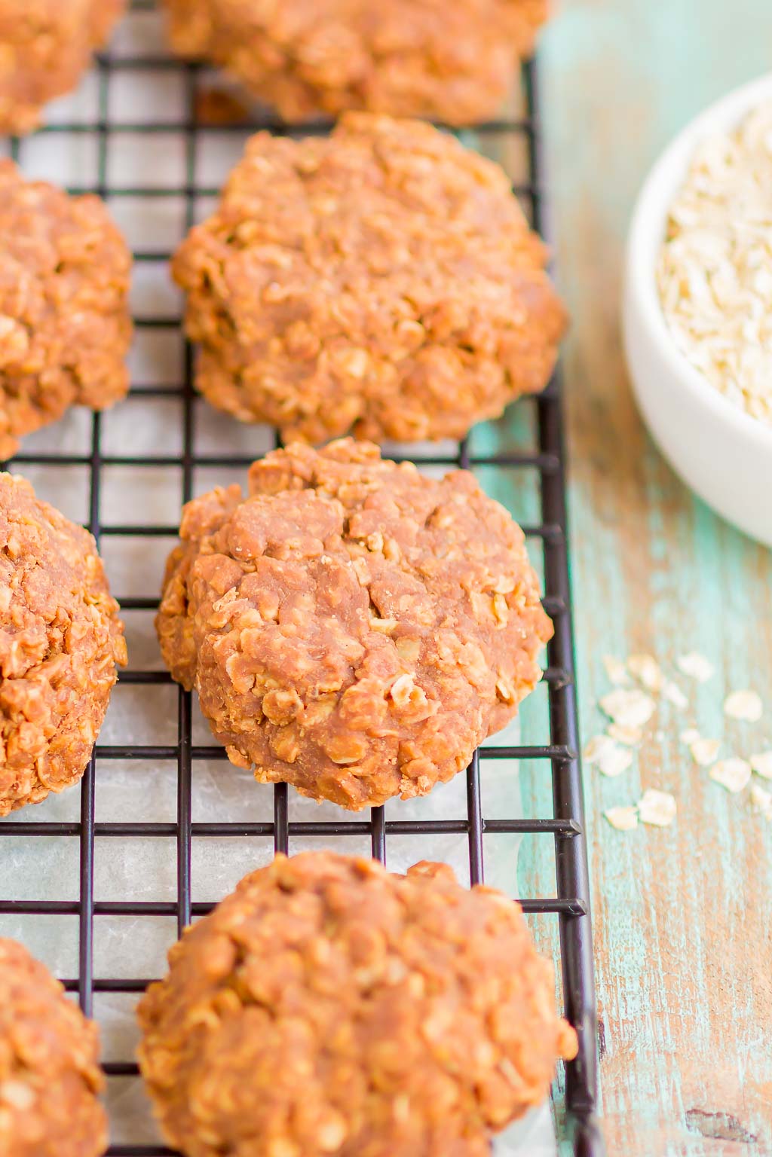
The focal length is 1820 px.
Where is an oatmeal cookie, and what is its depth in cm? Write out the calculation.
Pixel: (350, 623)
Opposite edges: (166, 574), (538, 668)
Size in the image = √((538 - 166)² + (668 - 574)²) = 384 px
Actual size ≈ 6.5 cm
Depth = focal length · actual size / size in the image = 1820 · 6.5 / 384 = 30.8 cm
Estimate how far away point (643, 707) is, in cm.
34.5
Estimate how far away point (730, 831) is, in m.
0.34
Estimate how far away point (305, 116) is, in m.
0.39
